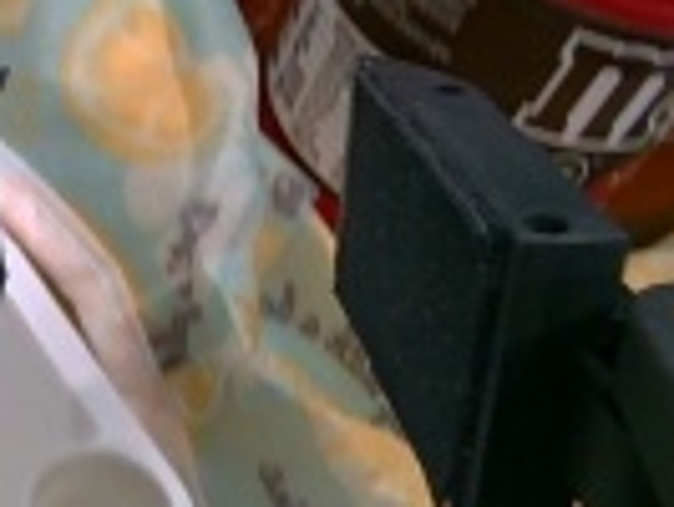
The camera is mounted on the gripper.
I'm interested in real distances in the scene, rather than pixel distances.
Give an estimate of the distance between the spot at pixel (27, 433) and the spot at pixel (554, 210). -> 0.072 metres
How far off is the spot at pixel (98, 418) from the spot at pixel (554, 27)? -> 0.080 metres
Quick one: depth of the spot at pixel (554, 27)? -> 0.154 metres
